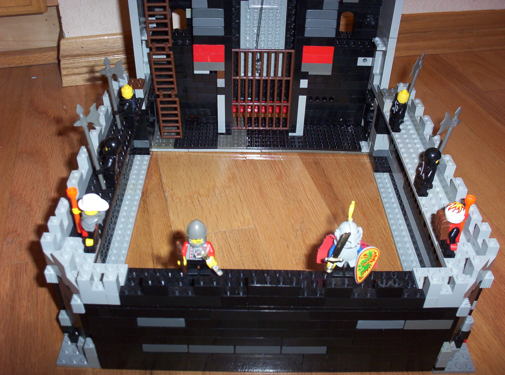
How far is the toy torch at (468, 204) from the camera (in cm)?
36.5
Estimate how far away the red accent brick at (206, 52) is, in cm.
53.6
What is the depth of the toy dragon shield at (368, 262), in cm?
32.7
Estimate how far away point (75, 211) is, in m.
0.357
